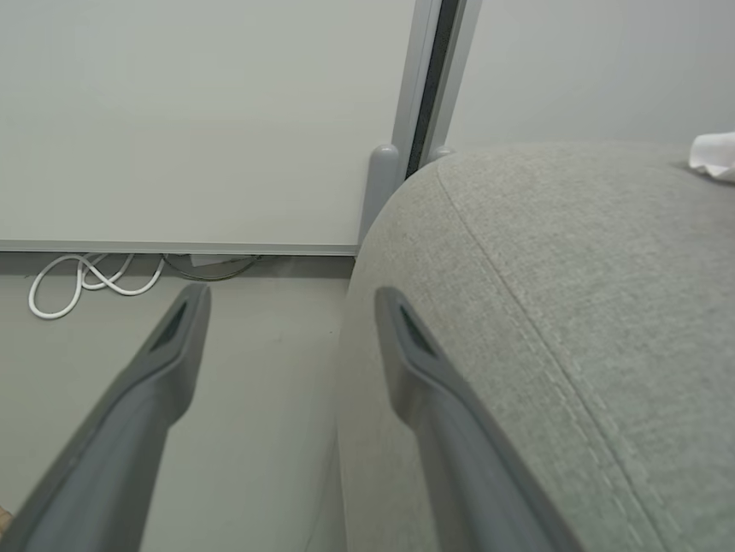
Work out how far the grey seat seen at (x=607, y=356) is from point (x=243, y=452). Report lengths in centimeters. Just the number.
41.3
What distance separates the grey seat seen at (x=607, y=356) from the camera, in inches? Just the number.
5.5
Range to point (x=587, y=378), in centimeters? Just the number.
13.7
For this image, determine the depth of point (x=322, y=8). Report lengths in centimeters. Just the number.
46.6
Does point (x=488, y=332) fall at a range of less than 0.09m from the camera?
no
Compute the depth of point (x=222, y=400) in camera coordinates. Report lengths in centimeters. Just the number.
49.9
